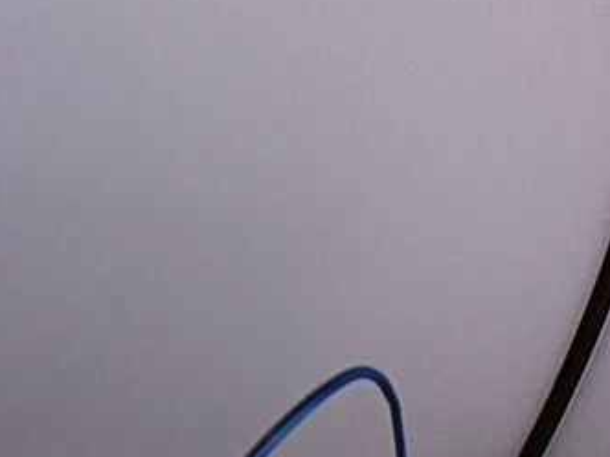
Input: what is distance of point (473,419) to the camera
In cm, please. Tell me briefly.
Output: From the lens, point (473,419) is about 95.1 cm away.
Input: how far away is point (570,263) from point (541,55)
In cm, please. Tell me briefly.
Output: Between point (541,55) and point (570,263), the distance is 33.5 cm.
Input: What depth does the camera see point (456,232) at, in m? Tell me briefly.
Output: The distance from the camera to point (456,232) is 0.788 m.
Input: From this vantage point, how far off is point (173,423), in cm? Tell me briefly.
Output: The camera sees point (173,423) at a depth of 70.5 cm.
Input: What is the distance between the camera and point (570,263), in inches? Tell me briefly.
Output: The distance between the lens and point (570,263) is 36.4 in.
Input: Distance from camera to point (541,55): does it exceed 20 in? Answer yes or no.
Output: Yes.
